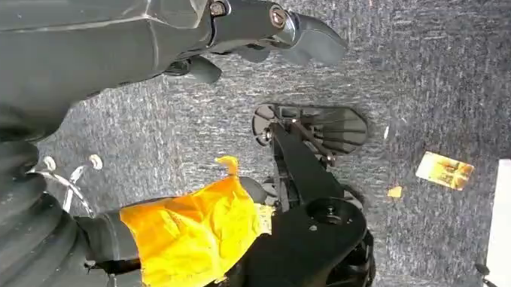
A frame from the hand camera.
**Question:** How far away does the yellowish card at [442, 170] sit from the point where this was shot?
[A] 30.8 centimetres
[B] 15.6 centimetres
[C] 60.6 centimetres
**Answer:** C

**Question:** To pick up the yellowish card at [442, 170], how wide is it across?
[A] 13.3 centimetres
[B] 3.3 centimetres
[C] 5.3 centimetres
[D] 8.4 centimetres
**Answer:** C

